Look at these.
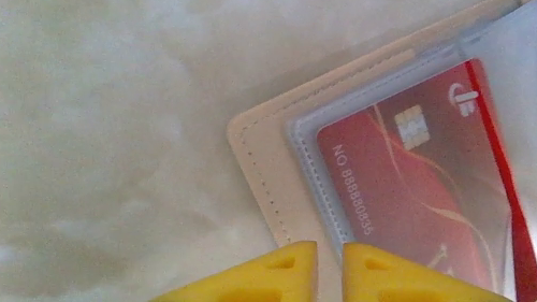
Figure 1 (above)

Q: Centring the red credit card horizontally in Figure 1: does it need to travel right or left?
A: left
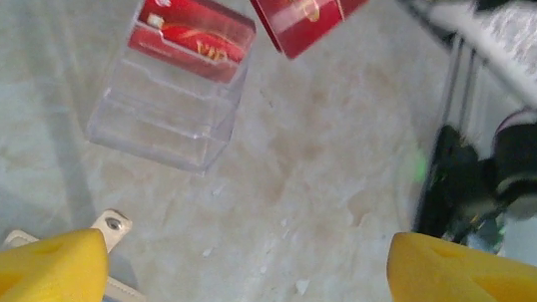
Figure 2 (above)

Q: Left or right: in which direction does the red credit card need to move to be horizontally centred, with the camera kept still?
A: right
